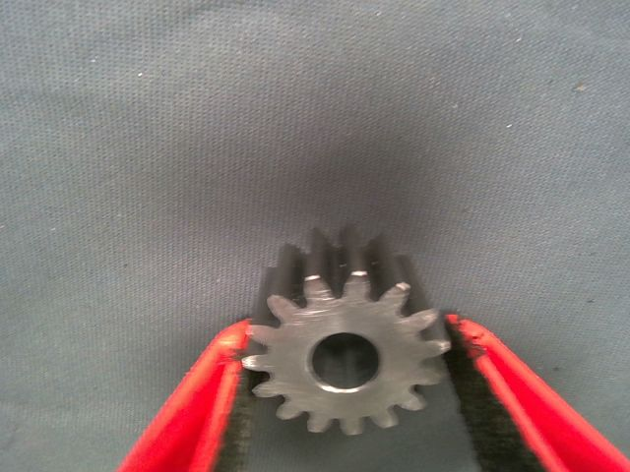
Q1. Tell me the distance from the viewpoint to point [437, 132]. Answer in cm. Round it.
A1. Close to 8 cm.

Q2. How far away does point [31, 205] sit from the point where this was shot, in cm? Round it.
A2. Roughly 9 cm.

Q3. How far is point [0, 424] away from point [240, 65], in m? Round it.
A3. It's about 0.13 m.

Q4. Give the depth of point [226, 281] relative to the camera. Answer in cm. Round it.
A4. 9 cm, roughly.

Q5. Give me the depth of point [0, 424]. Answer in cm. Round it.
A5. Maybe 12 cm.

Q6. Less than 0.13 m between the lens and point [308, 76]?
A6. yes

